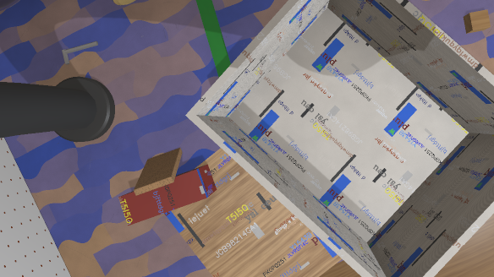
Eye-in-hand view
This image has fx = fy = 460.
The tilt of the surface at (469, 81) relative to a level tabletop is 90°.
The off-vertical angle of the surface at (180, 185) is 90°.
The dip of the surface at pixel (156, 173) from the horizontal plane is 69°.
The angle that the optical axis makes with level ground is 83°.
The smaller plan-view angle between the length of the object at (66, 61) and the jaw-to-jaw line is 16°.
